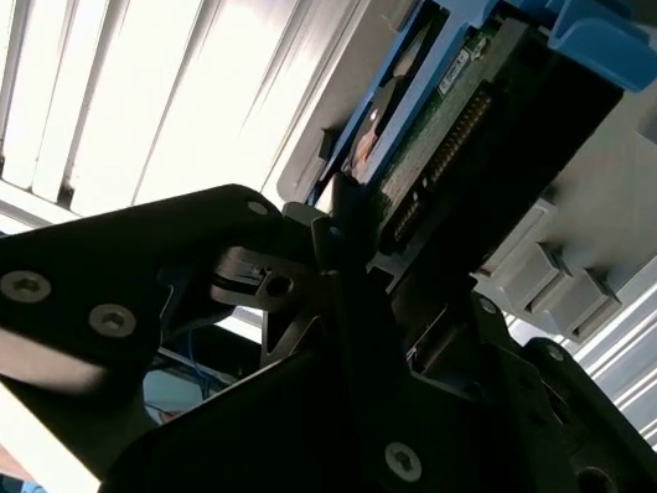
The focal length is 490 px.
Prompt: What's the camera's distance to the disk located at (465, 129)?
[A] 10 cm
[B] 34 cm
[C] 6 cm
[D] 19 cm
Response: [A] 10 cm

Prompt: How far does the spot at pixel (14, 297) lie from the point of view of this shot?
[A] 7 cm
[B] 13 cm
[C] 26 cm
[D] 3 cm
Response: [A] 7 cm

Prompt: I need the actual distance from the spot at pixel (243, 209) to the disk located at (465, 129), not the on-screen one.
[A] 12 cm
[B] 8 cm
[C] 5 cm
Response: [C] 5 cm

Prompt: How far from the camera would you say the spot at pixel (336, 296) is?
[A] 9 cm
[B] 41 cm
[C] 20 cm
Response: [A] 9 cm

